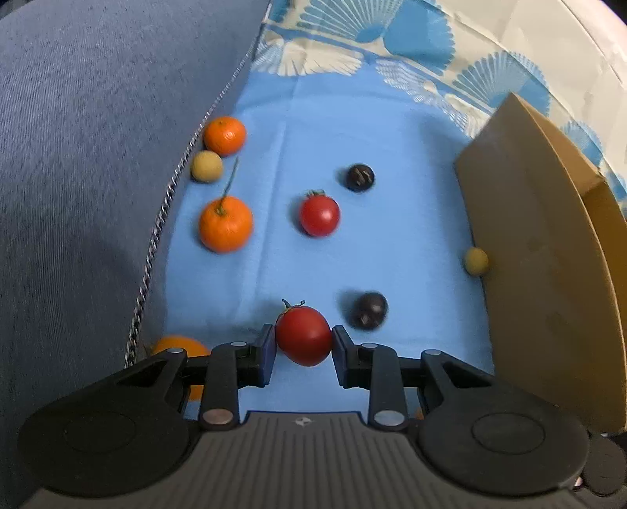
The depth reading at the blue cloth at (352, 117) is 314 mm.
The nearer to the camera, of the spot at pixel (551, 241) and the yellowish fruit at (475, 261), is the spot at pixel (551, 241).
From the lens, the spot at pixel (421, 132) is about 344 mm away.
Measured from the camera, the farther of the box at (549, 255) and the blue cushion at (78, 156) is the box.
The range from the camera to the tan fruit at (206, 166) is 221 mm.
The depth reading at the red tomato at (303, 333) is 141 mm.
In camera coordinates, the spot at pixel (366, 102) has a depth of 336 mm.
